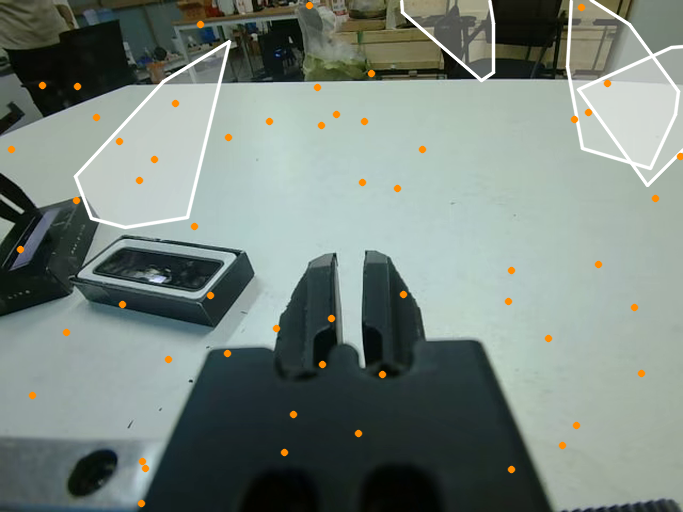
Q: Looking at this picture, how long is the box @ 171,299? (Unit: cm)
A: ~10.7 cm
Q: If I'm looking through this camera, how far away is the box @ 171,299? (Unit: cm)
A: ~18.1 cm
